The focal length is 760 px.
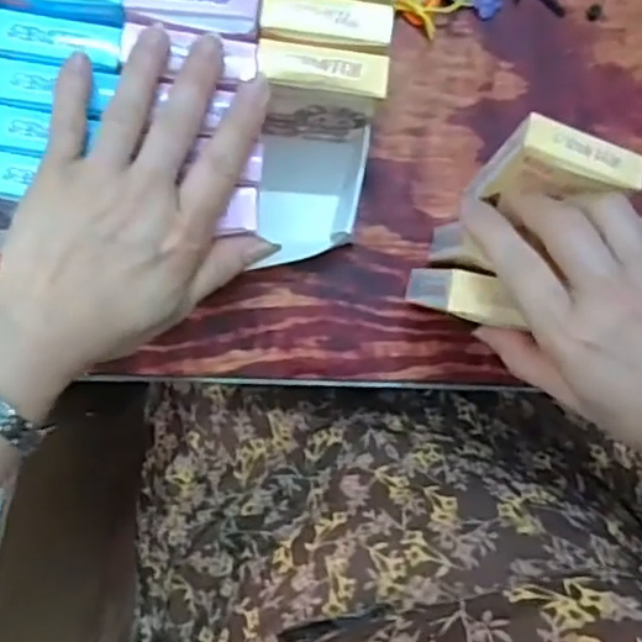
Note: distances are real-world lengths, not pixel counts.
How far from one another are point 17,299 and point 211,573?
9.22 inches

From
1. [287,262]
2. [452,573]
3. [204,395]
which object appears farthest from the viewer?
[204,395]

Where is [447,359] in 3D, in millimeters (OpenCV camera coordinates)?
(78, 24, 477)

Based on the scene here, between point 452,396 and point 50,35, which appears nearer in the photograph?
point 50,35

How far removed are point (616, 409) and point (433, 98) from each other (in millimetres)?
228

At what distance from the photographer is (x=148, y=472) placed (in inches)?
20.83

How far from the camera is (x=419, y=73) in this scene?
1.542 feet

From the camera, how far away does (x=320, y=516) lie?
437mm

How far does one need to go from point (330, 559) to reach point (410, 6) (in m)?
0.327

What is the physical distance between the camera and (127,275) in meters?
0.338

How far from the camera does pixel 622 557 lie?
1.315 feet

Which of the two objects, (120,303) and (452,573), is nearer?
(120,303)

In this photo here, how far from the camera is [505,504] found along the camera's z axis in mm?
412

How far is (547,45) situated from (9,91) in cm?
33.0

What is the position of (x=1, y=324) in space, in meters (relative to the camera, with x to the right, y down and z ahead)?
(-0.135, 0.001, 0.321)

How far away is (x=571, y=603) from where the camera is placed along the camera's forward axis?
0.251m

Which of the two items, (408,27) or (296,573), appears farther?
(408,27)

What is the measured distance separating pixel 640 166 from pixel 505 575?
0.216 meters

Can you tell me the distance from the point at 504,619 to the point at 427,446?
221 mm

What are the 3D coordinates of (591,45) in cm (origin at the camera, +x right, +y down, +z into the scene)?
(17.7, -18.0, 49.2)

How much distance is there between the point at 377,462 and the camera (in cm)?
45.9

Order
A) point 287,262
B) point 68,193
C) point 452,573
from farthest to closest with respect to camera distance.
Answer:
point 287,262
point 452,573
point 68,193

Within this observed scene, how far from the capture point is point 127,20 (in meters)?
0.365
